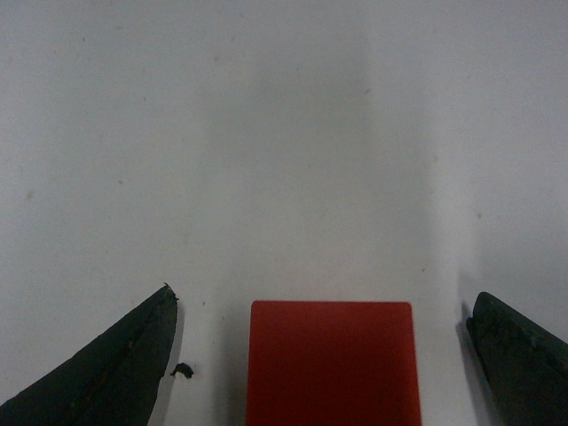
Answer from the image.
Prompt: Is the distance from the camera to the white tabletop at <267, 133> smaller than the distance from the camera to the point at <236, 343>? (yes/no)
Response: No

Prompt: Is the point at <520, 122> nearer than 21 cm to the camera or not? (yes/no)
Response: Yes

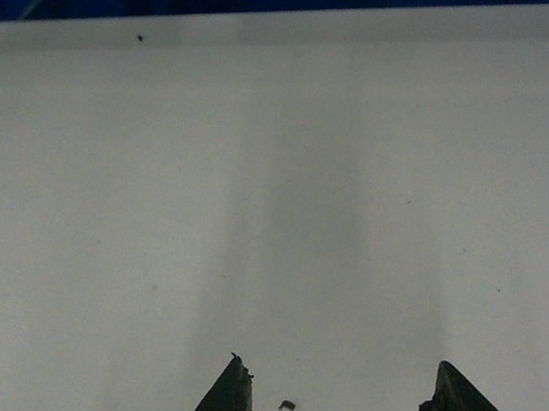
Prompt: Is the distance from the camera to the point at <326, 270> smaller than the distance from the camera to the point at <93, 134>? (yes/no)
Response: Yes

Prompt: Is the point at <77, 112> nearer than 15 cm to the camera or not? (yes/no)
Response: No

